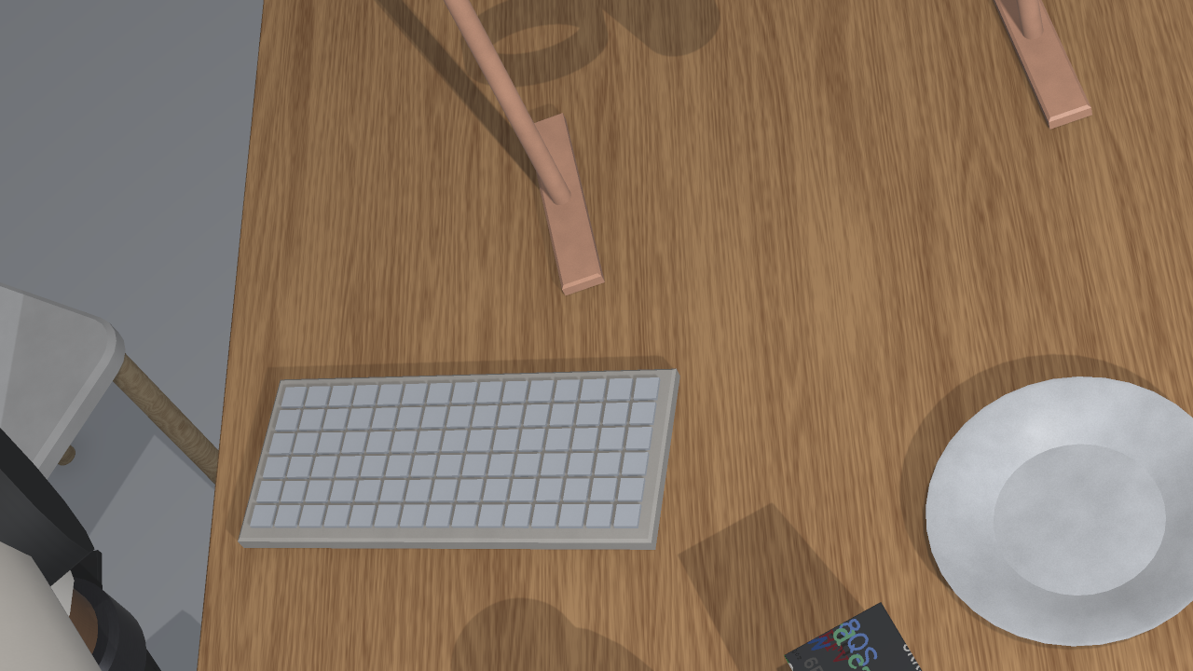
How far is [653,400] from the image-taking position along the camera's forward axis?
4.209ft

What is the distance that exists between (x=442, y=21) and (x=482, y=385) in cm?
37.1

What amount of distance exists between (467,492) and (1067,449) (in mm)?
393

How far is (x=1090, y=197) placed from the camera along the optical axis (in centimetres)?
128.1

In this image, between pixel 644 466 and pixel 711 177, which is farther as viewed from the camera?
pixel 711 177

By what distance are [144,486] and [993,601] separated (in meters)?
1.450

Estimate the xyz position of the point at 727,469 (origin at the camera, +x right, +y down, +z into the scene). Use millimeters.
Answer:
(86, 88, 1254)

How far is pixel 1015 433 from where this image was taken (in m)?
1.192

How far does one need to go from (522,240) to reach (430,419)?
0.538 ft

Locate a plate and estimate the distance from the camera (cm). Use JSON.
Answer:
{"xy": [1068, 511], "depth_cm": 116.2}

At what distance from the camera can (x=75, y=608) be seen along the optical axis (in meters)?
0.920

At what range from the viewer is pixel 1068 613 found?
1121mm

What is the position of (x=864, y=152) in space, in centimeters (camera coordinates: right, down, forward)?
(19.0, -13.0, 135.7)

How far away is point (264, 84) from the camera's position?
1.579 metres

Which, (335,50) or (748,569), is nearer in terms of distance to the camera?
(748,569)

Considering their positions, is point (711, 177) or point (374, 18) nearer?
point (711, 177)

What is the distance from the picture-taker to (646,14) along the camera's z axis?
4.894ft

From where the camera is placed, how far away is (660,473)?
1.253 m
